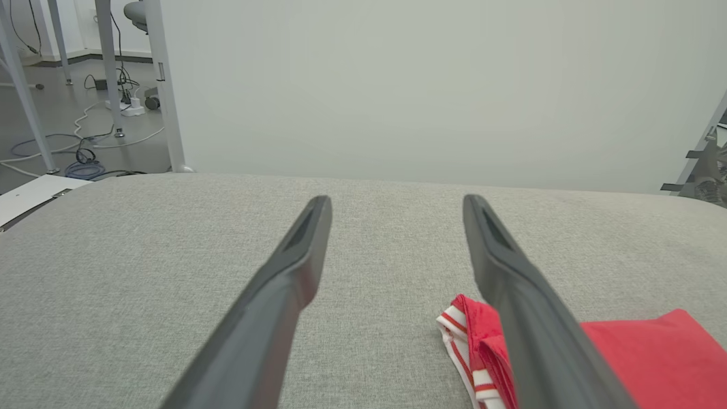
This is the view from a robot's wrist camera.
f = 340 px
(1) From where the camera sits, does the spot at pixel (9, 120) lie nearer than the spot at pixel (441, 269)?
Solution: Nope
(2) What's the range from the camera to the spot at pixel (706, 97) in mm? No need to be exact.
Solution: 659
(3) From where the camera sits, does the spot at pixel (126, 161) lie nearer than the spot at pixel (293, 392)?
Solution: Nope
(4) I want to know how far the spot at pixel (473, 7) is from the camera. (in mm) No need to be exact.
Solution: 568
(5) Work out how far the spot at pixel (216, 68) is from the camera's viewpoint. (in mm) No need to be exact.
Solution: 625
